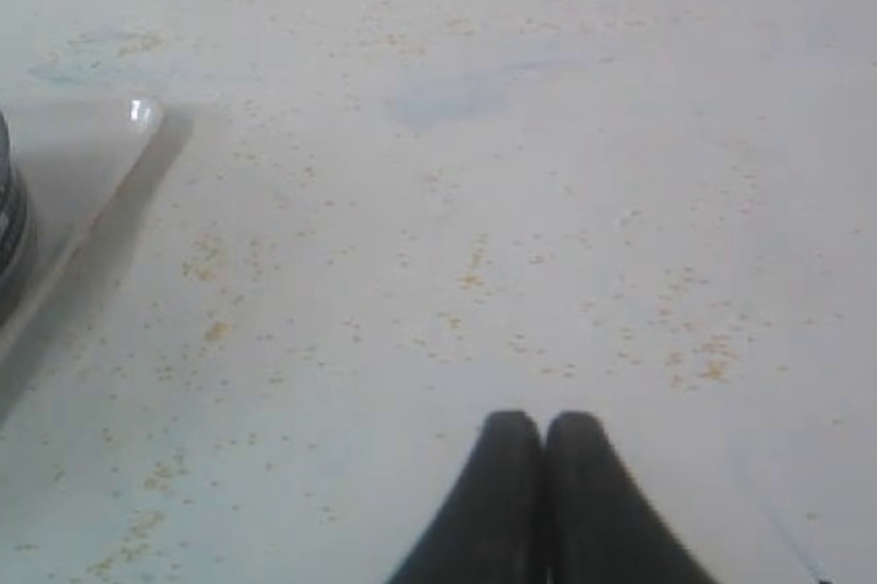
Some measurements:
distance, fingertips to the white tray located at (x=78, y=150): 0.41 m
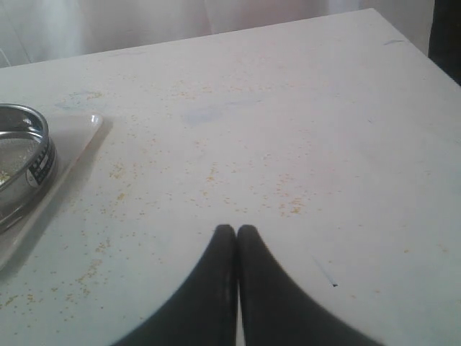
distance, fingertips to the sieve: 0.42 m
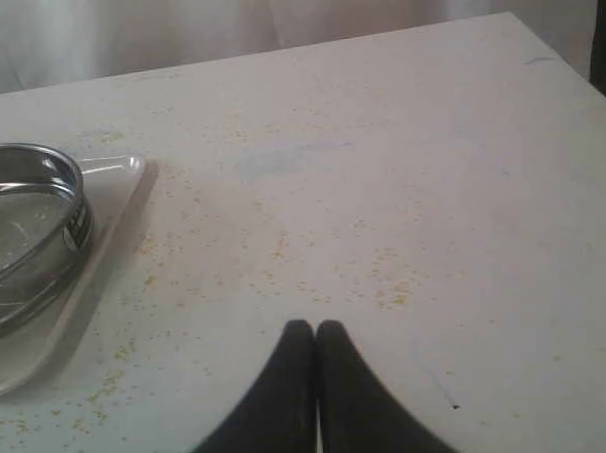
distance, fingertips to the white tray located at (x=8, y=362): 0.28 m
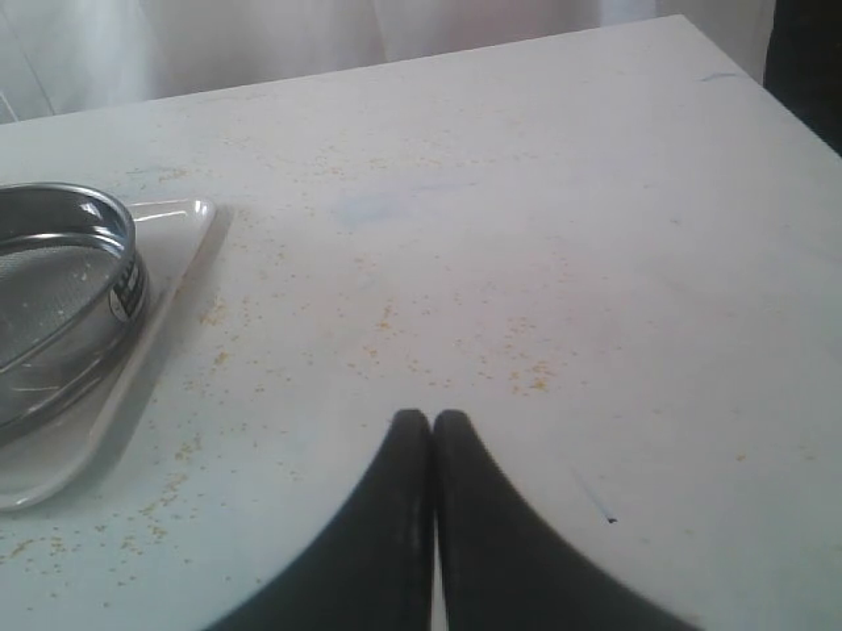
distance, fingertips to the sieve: 0.38 m
